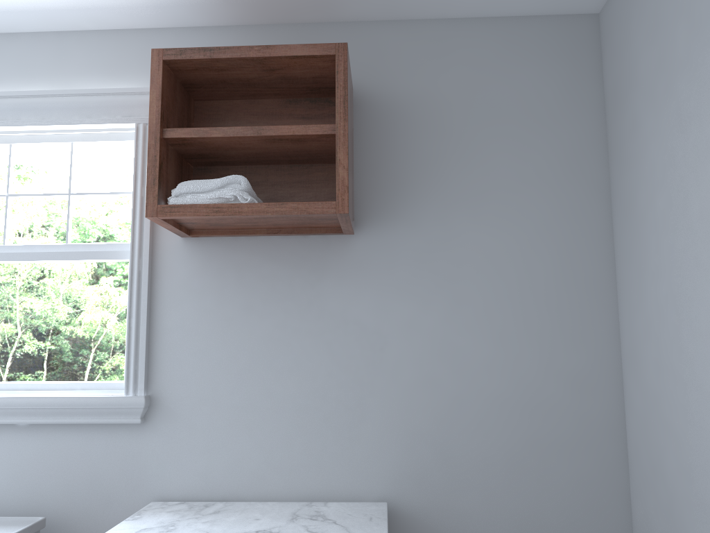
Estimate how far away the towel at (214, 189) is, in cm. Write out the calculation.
Opposite edges: (167, 202), (262, 200)
Actual span ≈ 32.2 cm
Span in pixels = sqrt((262 - 167)^2 + (202 - 200)^2) = 95 px
Focal length ≈ 610 px
Depth = focal length * actual span / span in pixels = 610 * 32.2 / 95 = 206.8 cm
